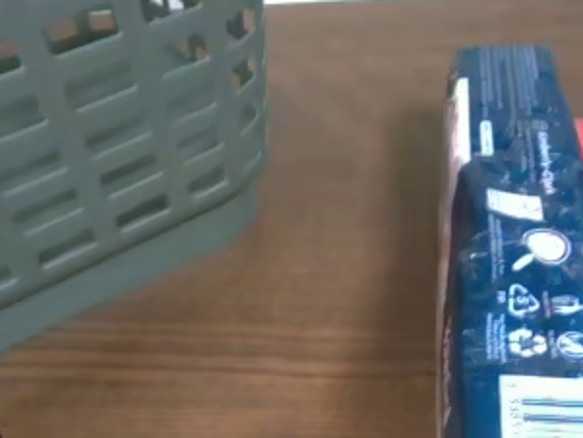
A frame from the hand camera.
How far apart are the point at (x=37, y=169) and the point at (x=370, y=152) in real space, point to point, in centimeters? 20.9 centimeters.
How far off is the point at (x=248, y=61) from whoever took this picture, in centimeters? 29.1 centimeters.
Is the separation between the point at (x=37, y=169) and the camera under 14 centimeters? No.
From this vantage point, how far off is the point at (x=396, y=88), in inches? 18.0 inches.
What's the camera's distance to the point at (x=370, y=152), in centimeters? 39.9 centimeters.
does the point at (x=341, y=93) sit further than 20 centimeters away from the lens Yes.
